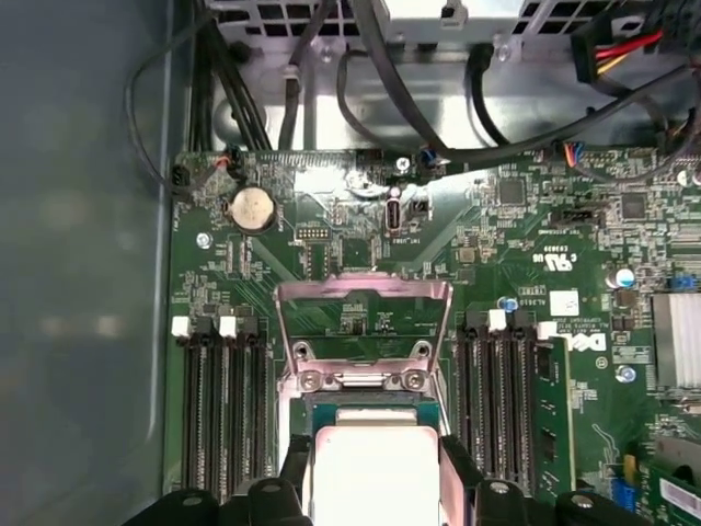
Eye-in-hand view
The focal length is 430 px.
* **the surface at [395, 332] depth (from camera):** 0.200 metres
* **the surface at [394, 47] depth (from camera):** 0.228 metres
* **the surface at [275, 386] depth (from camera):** 0.197 metres
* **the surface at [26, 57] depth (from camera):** 0.114 metres
